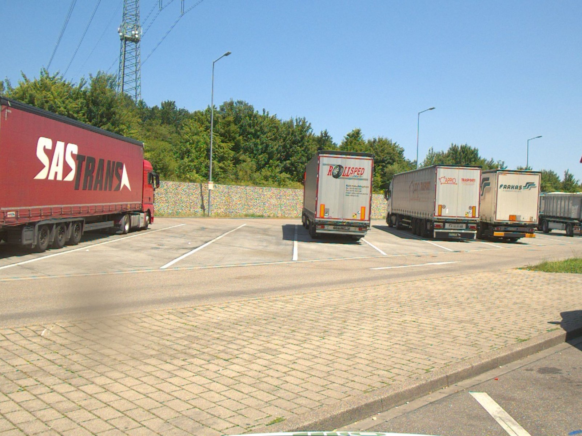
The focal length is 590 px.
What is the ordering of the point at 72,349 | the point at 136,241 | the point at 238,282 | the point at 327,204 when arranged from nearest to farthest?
1. the point at 72,349
2. the point at 238,282
3. the point at 136,241
4. the point at 327,204

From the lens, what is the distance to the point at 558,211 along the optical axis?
1898 inches

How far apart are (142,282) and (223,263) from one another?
4.95 m

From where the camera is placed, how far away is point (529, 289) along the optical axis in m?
11.2

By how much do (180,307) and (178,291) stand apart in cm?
278

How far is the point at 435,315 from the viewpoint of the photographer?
8251 mm

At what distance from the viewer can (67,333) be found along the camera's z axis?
6516 mm

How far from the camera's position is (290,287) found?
11616mm

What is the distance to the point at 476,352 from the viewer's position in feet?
20.5

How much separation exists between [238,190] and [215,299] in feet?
137

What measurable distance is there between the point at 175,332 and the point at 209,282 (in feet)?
19.0

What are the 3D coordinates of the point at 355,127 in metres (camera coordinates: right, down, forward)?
(7.75, -10.31, 70.01)

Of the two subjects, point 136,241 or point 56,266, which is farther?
point 136,241

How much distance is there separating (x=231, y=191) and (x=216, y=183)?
4.92ft

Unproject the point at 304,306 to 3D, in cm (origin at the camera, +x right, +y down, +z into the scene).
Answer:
(20, 124, 859)

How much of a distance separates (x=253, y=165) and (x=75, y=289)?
149 ft

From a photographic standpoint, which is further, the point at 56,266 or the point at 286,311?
the point at 56,266

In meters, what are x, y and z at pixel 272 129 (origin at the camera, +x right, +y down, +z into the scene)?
(-1.90, -8.77, 60.68)

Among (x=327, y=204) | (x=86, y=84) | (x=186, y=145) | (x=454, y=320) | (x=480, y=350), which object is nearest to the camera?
(x=480, y=350)

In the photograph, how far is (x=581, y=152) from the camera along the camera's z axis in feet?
55.7

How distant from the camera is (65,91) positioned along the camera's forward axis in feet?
141

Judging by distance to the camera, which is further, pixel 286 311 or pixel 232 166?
pixel 232 166

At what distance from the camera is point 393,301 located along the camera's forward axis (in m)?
9.39
